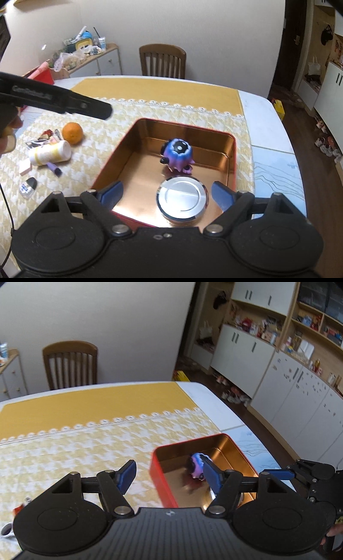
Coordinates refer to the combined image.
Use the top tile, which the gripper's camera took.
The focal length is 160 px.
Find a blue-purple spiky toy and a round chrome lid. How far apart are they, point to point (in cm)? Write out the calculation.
Blue-purple spiky toy: pixel (178, 154), depth ≈ 24.5 cm
Round chrome lid: pixel (182, 197), depth ≈ 21.7 cm
Difference in the image plane ≈ 5.9 cm
Depth difference = 24.5 − 21.7 = 2.8 cm
Straight-line distance = √(difference in the image plane² + depth difference²) = √(5.9² + 2.8²) = 6.5 cm
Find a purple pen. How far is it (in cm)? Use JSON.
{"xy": [55, 169], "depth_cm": 26.5}
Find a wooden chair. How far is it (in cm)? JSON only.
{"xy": [162, 61], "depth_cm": 111.1}
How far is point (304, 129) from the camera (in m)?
1.498
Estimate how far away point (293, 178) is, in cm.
26.1
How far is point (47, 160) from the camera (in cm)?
27.7
